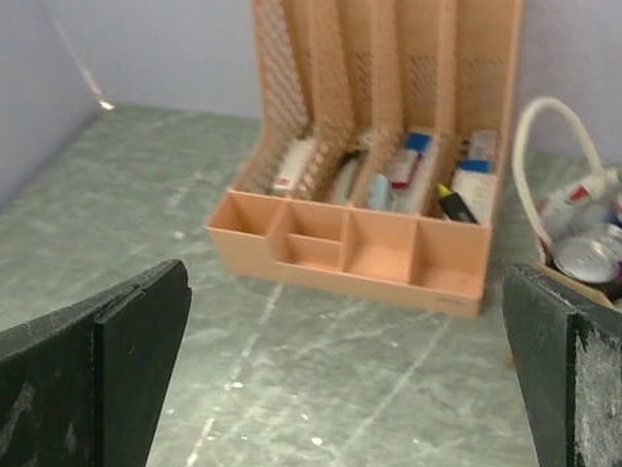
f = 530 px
Prompt: Estimate the real-world distance between the spot at (362, 273) and the spot at (320, 83). Roughly is fine.
Response: 277 millimetres.

Prompt: From the camera's viewpoint, is the spot at (362, 273) closer in than the spot at (464, 389)? (Y/N)
Response: N.

Prompt: How far is the spot at (435, 404) from where the picture was taken? Roughly is fine.
Response: 537 millimetres.

